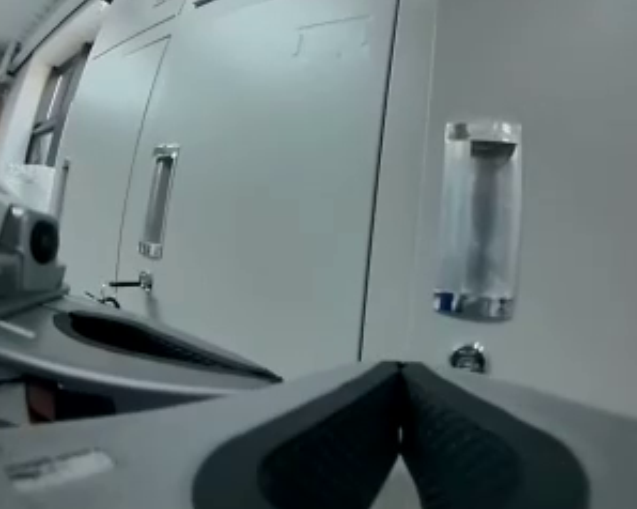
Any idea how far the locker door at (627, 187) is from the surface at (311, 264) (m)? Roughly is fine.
Approximately 0.20 m.
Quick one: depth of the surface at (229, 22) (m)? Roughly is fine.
0.28 m from the camera.
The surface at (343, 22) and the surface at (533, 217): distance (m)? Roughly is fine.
Around 0.20 m.
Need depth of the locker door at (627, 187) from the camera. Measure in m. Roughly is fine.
I'd say 0.12 m.
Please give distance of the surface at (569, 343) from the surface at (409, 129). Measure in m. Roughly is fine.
I get 0.16 m.
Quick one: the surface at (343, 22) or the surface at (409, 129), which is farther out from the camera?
The surface at (343, 22), it's more distant.
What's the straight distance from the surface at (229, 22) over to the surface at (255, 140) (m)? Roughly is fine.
Roughly 0.15 m in a straight line.
